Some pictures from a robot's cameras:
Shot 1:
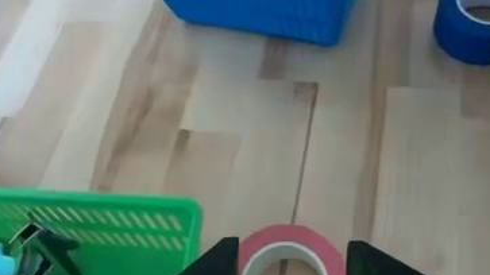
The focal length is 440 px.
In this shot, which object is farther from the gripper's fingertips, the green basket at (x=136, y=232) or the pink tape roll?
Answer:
the green basket
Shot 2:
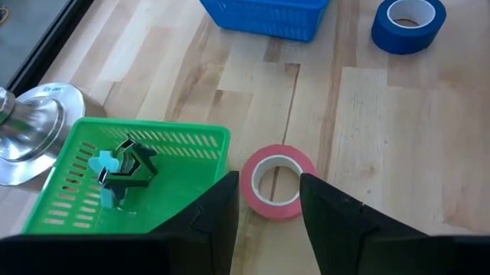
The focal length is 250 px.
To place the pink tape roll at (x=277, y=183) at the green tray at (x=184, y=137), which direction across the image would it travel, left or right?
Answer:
left
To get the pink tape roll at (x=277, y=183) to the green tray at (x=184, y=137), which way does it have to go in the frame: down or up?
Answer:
up
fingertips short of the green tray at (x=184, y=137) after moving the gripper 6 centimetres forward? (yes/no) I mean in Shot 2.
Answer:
yes
